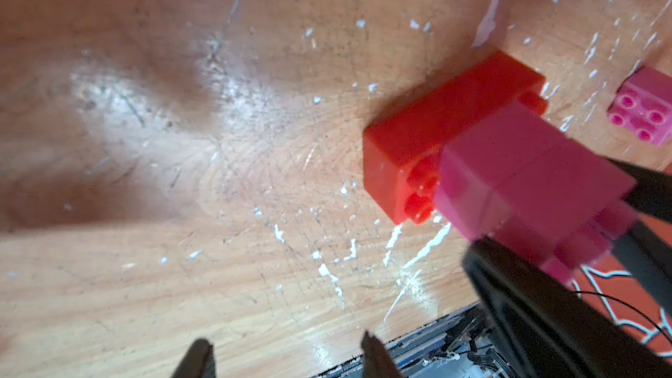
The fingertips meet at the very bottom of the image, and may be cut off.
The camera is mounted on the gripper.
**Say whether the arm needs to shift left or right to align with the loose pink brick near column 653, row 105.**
right

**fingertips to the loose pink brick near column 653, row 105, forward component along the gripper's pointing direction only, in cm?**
14.7 centimeters

